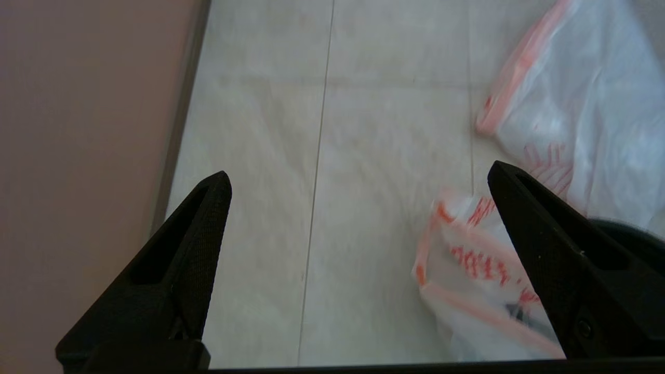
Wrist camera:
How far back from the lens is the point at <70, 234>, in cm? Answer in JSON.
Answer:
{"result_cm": 51.0}
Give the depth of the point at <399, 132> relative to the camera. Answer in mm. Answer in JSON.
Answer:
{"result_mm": 712}
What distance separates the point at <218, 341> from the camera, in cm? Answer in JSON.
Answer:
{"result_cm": 61.6}
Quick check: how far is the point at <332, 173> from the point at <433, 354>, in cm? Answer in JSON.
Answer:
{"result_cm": 37.9}
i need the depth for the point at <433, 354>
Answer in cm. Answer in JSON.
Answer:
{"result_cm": 57.7}
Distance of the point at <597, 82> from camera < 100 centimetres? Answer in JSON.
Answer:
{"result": true}
